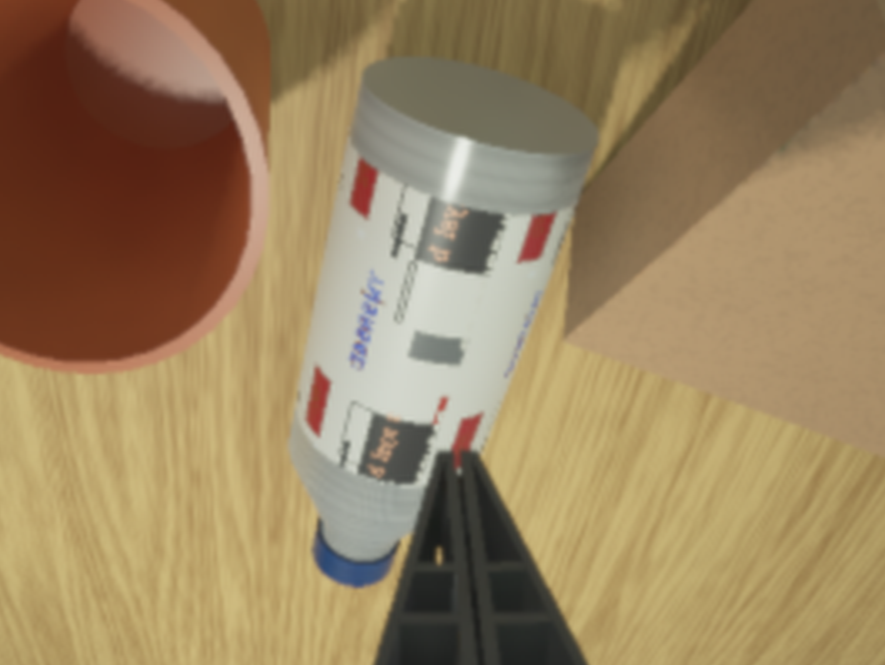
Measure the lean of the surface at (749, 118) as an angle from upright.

about 0°

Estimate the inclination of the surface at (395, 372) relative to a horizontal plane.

about 13°

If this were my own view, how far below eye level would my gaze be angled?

about 55°

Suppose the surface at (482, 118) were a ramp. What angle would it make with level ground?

about 90°

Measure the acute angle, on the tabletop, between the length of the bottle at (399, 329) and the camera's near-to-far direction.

about 16°

